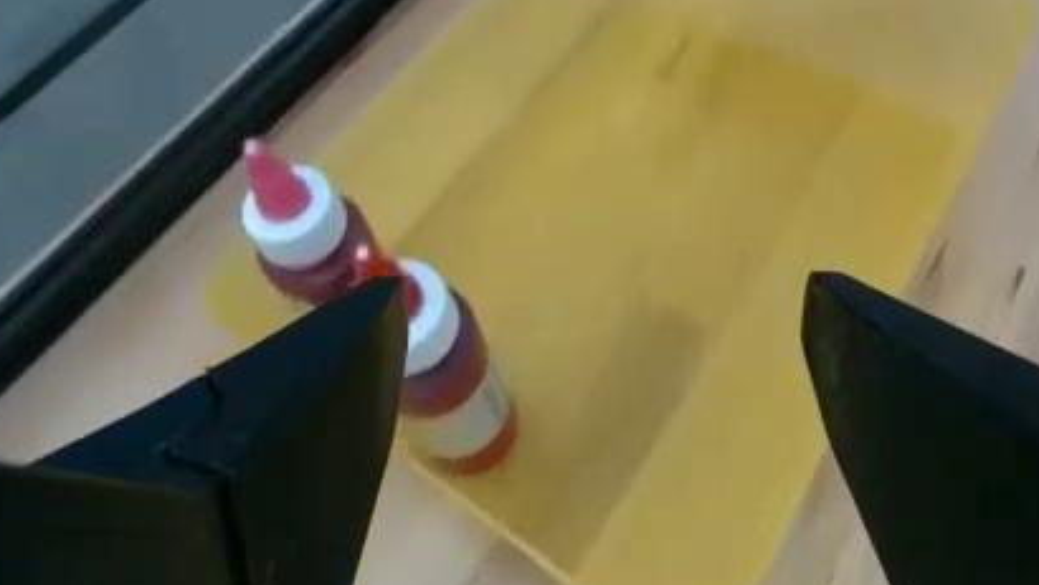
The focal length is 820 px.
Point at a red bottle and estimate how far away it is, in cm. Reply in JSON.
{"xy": [307, 226], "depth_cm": 22.8}
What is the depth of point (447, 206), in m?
0.344
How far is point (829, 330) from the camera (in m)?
0.097
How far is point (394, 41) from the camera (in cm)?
41.1
